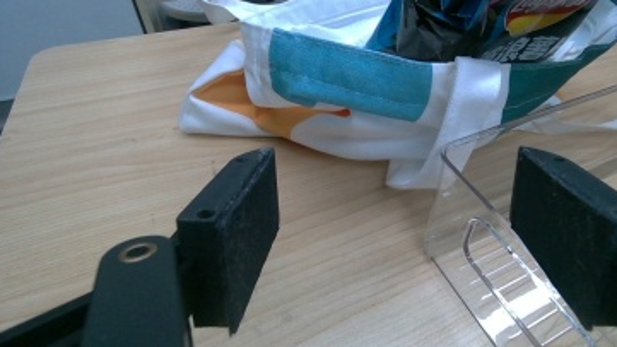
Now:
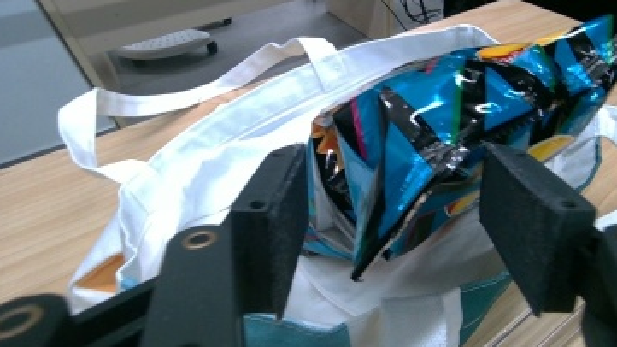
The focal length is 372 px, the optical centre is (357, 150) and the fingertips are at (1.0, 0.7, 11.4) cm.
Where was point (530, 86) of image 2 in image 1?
out of view
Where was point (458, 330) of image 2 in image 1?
[504, 104]
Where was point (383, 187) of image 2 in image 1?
out of view
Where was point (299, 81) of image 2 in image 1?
out of view
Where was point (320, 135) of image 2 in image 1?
out of view
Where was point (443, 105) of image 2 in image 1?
out of view
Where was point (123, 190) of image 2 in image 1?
[244, 21]
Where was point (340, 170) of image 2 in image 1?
out of view
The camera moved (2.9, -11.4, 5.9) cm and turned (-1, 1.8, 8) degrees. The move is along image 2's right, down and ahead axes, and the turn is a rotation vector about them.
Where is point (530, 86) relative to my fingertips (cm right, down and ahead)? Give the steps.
In image 1: out of view, so can't triangulate
Depth by eye: about 13.2 cm
Right of the camera = (x - centre x) * depth / focal length = (530 - 357) * 13.2 / 372 = 6.1 cm
Down from the camera = (y - centre y) * depth / focal length = (86 - 150) * 13.2 / 372 = -2.3 cm
Offset = (right, down, depth) - fingertips = (6.1, -2.3, 13.2) - (1.0, 0.7, 11.4) = (5.1, -3.0, 1.8) cm
If I closed now, would that point be between the fingertips? no
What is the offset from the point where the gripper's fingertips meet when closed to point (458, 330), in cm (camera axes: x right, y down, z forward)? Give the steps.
In image 1: (504, 104)
Lens distortion: small
With the camera's turn undone = (504, 104) rotated by (1, -1.8, -8) degrees = (483, 79)
Disparity in y = 79 - 330 = -251 px
Pixels from centre = 79 - 150 = -71 px
Depth = (focal length * move down - pixels from centre * move ahead) / disparity = (372 * (-11.4) - (-71) * 5.9) / (-251) = (-4240.8 - (-418.9)) / (-251) = -3821.9 / (-251) = 15.2 cm
Right of the camera = (x - centre x) * depth / focal length = (458 - 357) * 15.2 / 372 = 4.1 cm
Down from the camera = (y - centre y) * depth / focal length = (330 - 150) * 15.2 / 372 = 7.4 cm
Offset = (right, down, depth) - fingertips = (4.1, 7.4, 15.2) - (1.0, 0.7, 11.4) = (3.1, 6.7, 3.8) cm
If I closed now, would that point be between the fingertips? no
